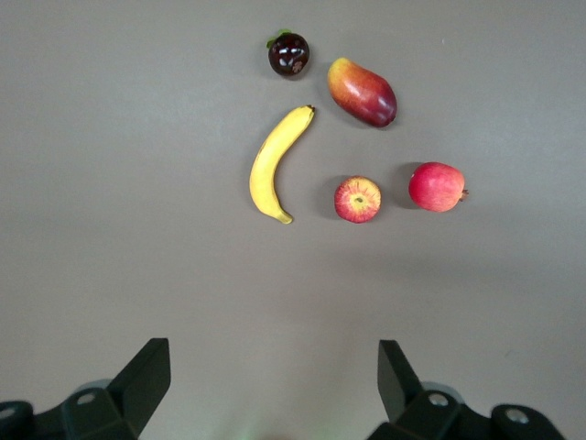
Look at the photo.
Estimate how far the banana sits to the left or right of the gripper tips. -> 0.3 in to the right
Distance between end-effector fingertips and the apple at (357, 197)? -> 15.4 in
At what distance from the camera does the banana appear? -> 21.3 in
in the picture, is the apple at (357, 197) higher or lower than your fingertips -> higher
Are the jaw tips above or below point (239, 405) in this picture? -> above
